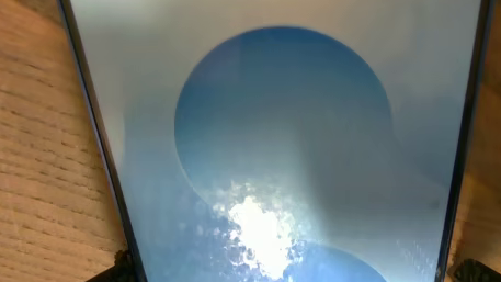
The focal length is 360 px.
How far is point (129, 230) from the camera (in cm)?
8.6
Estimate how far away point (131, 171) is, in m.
0.078
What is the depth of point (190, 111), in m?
0.071
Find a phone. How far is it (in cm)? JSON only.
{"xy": [280, 72], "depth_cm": 6.9}
